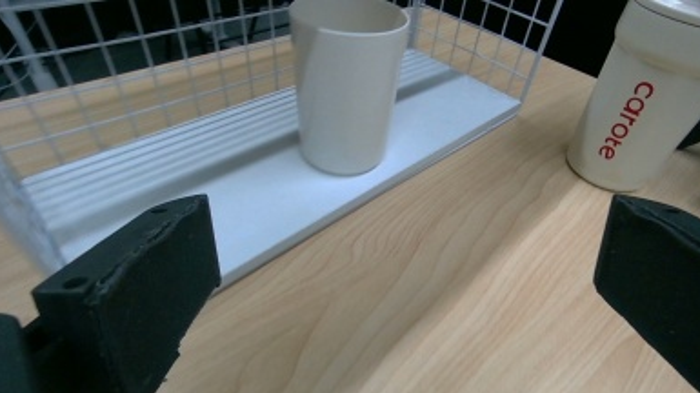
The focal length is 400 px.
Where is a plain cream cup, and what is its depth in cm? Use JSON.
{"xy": [346, 86], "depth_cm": 23.3}
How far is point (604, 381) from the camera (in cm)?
21.3
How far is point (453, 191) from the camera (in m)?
0.311
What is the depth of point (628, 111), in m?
0.286
